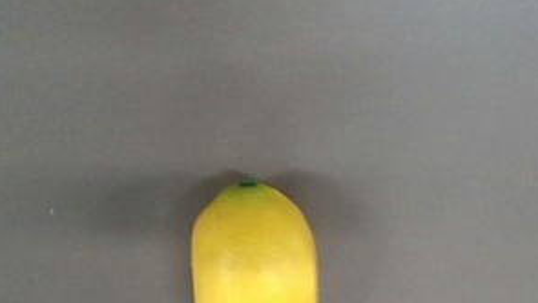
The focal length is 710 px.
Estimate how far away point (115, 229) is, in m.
0.369
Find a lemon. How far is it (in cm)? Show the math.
Position in the image: (254, 267)
Edge pixels: (192, 275), (318, 264)
Span in the image = √((318 - 192)² + (275 - 264)²) = 126 px
Actual span ≈ 5.8 cm
Distance = focal length × actual span / span in the image = 710 × 5.8 / 126 = 32.7 cm
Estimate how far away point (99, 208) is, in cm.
36.6
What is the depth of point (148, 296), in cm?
38.2
